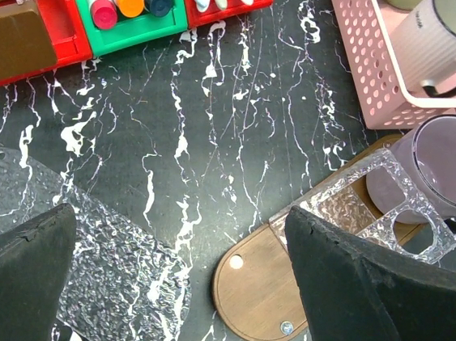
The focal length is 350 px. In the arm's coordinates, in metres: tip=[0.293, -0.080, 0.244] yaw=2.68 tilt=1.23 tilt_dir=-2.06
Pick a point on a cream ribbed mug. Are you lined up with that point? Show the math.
Cream ribbed mug: at (436, 48)
Where the gripper would land if lowered vertically: (166, 264)
Offset right in the image ≈ 0.279 m
Offset up in the image ≈ 0.212 m
Image right, in the arm's axes = (cos(yaw), sin(yaw)) = (cos(2.68), sin(2.68)) = (-0.895, 0.445)
Image up, in the arm's axes = (-sin(yaw), cos(yaw)) = (-0.445, -0.895)
Move = offset right × image right + offset up × image up = 0.279 × (-0.895, 0.445) + 0.212 × (-0.445, -0.895) = (-0.344, -0.066) m
New position = tip + move = (0.293, -0.080) + (-0.344, -0.066) = (-0.051, -0.146) m
Distance to move = √((-0.344)² + (-0.066)²) = 0.350 m
Lined up (within 0.02 m)? 0.350 ≥ 0.02, so no
